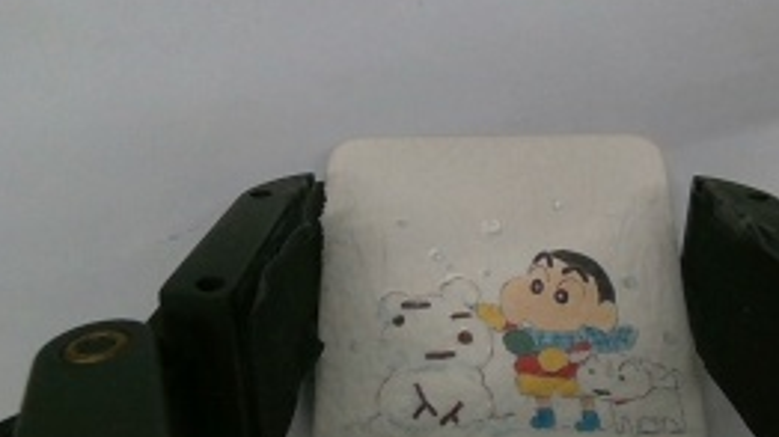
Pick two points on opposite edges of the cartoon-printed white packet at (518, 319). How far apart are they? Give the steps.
True size ≈ 5.0 cm
Edges: (319, 319), (685, 319)
Size in pixels = 685 - 319 = 366 px
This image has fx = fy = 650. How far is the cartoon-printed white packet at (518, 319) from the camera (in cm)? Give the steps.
Depth = focal length · true size / size in pixels = 650 · 5.0 / 366 = 8.9 cm
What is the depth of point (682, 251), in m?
0.095
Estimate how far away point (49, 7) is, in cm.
12.5
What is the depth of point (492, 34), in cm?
12.5
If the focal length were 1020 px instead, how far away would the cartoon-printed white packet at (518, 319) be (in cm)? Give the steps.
Depth = focal length · true size / size in pixels = 1020 · 5.0 / 366 = 13.9 cm
